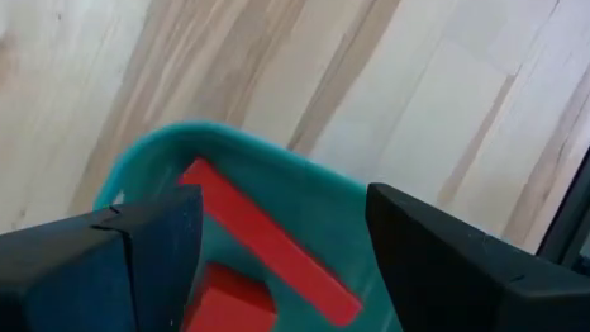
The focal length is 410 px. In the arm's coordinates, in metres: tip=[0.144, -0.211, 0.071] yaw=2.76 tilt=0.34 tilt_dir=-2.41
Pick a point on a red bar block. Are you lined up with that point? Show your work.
Red bar block: at (242, 218)
Where the gripper would land: (243, 165)
Error right in the picture ≈ -0.003 m
Error up in the picture ≈ -0.022 m
Picture right, in the arm's axes = (cos(yaw), sin(yaw)) = (cos(2.76), sin(2.76)) = (-0.928, 0.372)
Picture up, in the arm's axes = (-sin(yaw), cos(yaw)) = (-0.372, -0.928)
Move = error right × picture right + error up × picture up = -0.003 × (-0.928, 0.372) + (-0.022) × (-0.372, -0.928) = (0.011, 0.019) m
Goal = tip + move = (0.144, -0.211) + (0.011, 0.019) = (0.155, -0.192) m
Distance to move = √(0.011² + 0.019²) = 0.022 m
Lined up (within 0.02 m)? 0.022 ≥ 0.02, so no
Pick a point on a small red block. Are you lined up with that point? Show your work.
Small red block: at (232, 311)
Where the gripper would land: (243, 165)
Error right in the picture ≈ -0.009 m
Error up in the picture ≈ -0.056 m
Picture right, in the arm's axes = (cos(yaw), sin(yaw)) = (cos(2.76), sin(2.76)) = (-0.928, 0.372)
Picture up, in the arm's axes = (-sin(yaw), cos(yaw)) = (-0.372, -0.928)
Move = error right × picture right + error up × picture up = -0.009 × (-0.928, 0.372) + (-0.056) × (-0.372, -0.928) = (0.029, 0.049) m
Goal = tip + move = (0.144, -0.211) + (0.029, 0.049) = (0.173, -0.162) m
Distance to move = √(0.029² + 0.049²) = 0.057 m
Lined up (within 0.02 m)? 0.057 ≥ 0.02, so no
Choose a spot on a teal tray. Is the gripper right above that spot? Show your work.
Teal tray: at (310, 198)
Where the gripper would land: (243, 165)
Error right in the picture ≈ 0.033 m
Error up in the picture ≈ -0.017 m
Picture right, in the arm's axes = (cos(yaw), sin(yaw)) = (cos(2.76), sin(2.76)) = (-0.928, 0.372)
Picture up, in the arm's axes = (-sin(yaw), cos(yaw)) = (-0.372, -0.928)
Move = error right × picture right + error up × picture up = 0.033 × (-0.928, 0.372) + (-0.017) × (-0.372, -0.928) = (-0.024, 0.028) m
Goal = tip + move = (0.144, -0.211) + (-0.024, 0.028) = (0.120, -0.183) m
Distance to move = √((-0.024)² + 0.028²) = 0.037 m
Lined up (within 0.02 m)? 0.037 ≥ 0.02, so no
